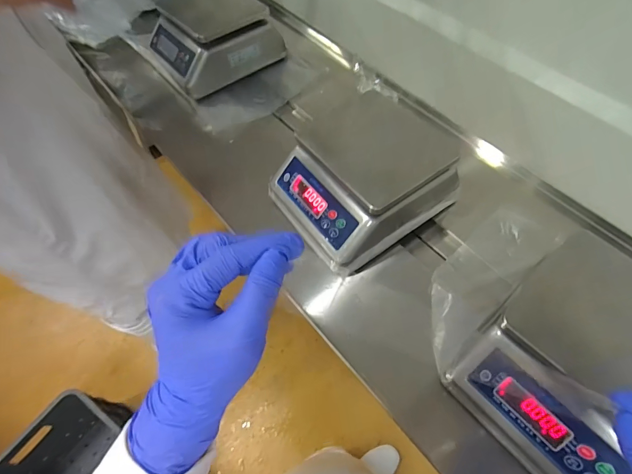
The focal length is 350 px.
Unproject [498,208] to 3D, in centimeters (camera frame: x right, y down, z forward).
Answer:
(34.3, -5.3, 63.6)

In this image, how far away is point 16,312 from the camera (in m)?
1.78

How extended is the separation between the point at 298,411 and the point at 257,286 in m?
1.26

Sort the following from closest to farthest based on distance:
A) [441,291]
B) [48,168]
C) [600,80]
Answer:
[441,291] < [48,168] < [600,80]

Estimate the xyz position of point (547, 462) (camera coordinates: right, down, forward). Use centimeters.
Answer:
(27.1, 26.3, 39.1)

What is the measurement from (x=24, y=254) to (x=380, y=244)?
2.157ft

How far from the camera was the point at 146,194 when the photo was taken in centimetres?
95.1

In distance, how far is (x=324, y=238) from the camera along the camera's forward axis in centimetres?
58.5

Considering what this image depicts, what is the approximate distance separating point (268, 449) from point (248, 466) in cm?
7.8

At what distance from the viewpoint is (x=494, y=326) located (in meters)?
0.44

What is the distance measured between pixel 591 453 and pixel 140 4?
152.0 centimetres

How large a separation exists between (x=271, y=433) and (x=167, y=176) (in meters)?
0.94

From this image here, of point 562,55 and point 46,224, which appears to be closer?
point 46,224

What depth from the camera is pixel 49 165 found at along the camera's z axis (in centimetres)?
73.1

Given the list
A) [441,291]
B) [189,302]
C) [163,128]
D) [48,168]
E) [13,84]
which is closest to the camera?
[189,302]

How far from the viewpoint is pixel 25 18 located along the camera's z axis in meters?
0.68

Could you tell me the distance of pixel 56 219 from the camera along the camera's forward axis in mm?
767

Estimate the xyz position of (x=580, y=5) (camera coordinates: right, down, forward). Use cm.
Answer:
(90.2, -79.0, 113.1)

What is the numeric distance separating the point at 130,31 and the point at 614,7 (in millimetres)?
1484

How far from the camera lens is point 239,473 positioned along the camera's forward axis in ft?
3.97

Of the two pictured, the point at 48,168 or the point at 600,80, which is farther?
the point at 600,80

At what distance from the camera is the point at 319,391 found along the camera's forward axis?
130.7cm

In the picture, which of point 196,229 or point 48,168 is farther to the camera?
point 196,229
